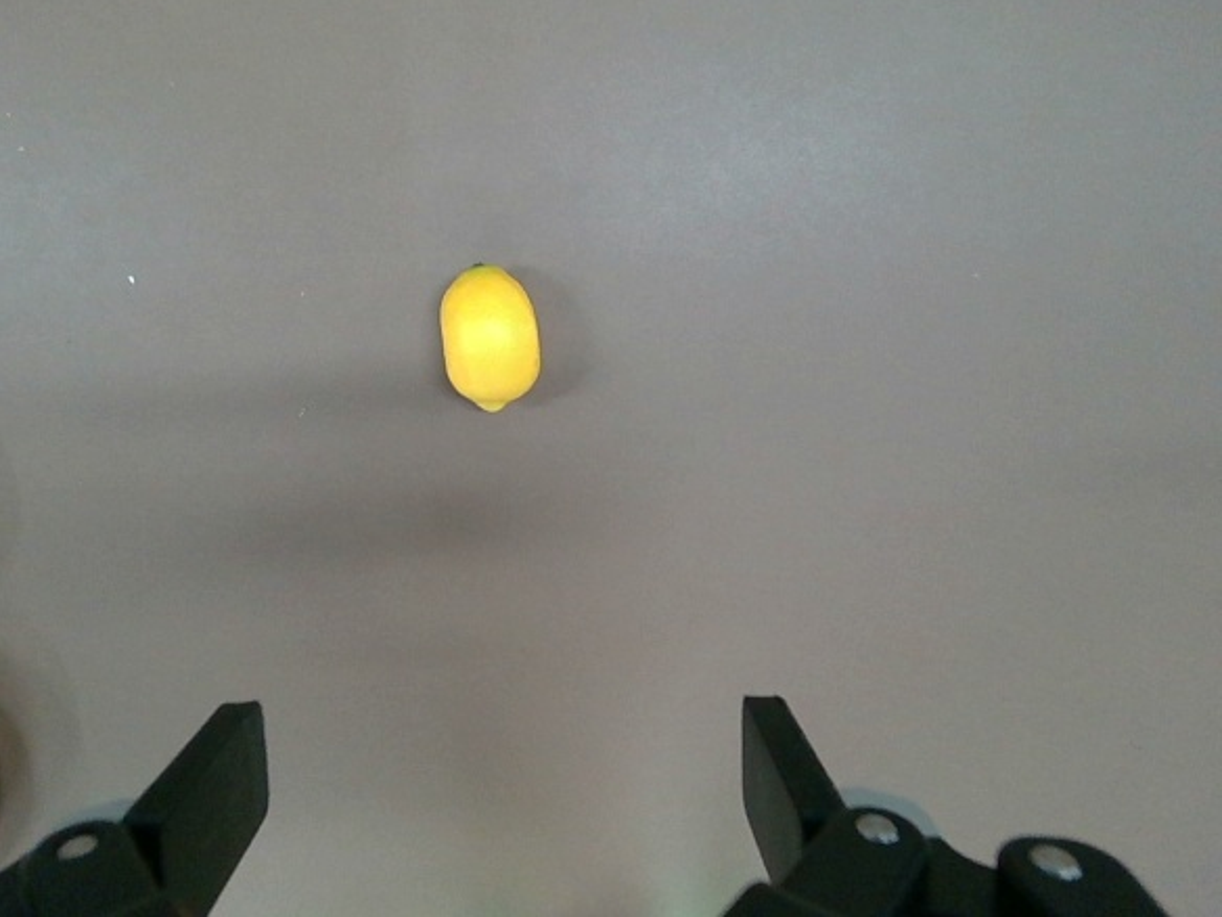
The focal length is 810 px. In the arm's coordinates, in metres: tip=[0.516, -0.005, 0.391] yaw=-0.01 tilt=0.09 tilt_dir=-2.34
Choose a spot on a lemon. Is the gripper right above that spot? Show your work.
Lemon: pixel (490, 329)
Going straight down, the gripper lands at: (573, 398)
Gap right in the picture ≈ -0.047 m
Gap up in the picture ≈ 0.053 m
Picture right, in the arm's axes = (cos(yaw), sin(yaw)) = (cos(-0.01), sin(-0.01)) = (1.000, -0.010)
Picture up, in the arm's axes = (-sin(yaw), cos(yaw)) = (0.010, 1.000)
Move = gap right * picture right + gap up * picture up = -0.047 * (1.000, -0.010) + 0.053 * (0.010, 1.000) = (-0.046, 0.053) m
Goal = tip + move = (0.516, -0.005) + (-0.046, 0.053) = (0.470, 0.048) m
Distance to move = sqrt((-0.046)^2 + 0.053^2) = 0.070 m
Lined up (within 0.02 m)? 0.070 >= 0.02, so no
